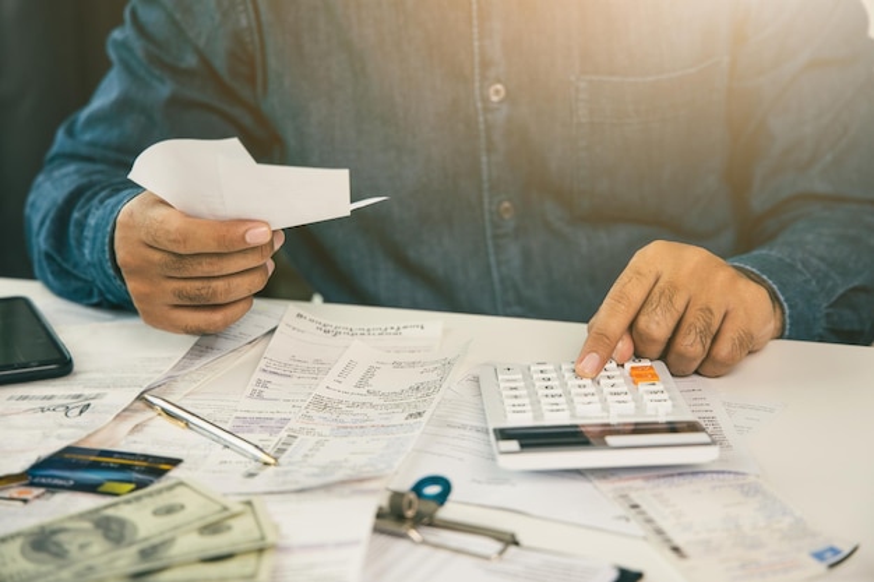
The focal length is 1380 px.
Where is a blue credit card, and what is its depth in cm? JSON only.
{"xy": [99, 471], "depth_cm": 83.4}
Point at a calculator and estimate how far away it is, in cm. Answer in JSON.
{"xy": [591, 418], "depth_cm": 85.4}
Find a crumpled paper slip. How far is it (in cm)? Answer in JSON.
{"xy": [242, 183], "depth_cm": 93.9}
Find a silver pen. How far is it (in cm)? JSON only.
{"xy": [207, 429], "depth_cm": 88.5}
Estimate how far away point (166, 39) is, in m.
1.28
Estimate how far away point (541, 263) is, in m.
1.31
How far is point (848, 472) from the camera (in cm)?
84.8
